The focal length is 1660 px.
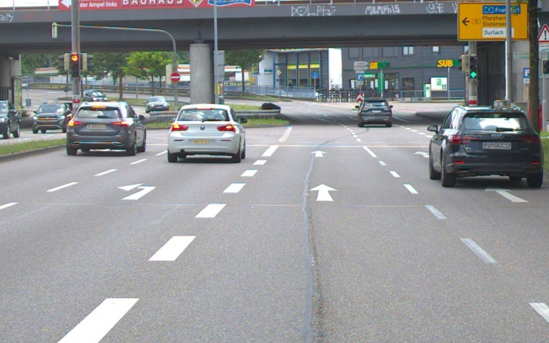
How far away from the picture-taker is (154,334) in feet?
35.5

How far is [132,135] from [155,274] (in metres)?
29.6

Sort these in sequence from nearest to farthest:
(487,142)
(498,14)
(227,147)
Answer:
1. (487,142)
2. (227,147)
3. (498,14)

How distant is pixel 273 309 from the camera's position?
1218cm

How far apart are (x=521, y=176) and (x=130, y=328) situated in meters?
17.9

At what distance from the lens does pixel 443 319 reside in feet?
38.0

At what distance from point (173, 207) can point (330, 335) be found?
12.5 m

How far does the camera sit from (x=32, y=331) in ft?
36.2

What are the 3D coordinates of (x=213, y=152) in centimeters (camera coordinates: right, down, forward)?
(-147, -46, 4043)

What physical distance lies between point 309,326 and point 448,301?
1932mm

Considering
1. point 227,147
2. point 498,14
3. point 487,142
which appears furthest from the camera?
point 498,14

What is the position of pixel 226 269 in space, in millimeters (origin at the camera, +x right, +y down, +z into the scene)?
(-434, 874, 14937)

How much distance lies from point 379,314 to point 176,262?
393 cm

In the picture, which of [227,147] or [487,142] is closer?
[487,142]

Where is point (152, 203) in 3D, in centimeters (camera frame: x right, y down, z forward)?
(-176, 46, 2425)

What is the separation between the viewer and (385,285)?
13.8 metres

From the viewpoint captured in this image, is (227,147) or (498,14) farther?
(498,14)

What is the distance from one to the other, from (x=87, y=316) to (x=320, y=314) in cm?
167

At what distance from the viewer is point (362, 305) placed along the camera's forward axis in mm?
12422

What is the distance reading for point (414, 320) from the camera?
1162cm

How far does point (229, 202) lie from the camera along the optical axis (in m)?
24.5

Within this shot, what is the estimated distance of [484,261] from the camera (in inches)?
622
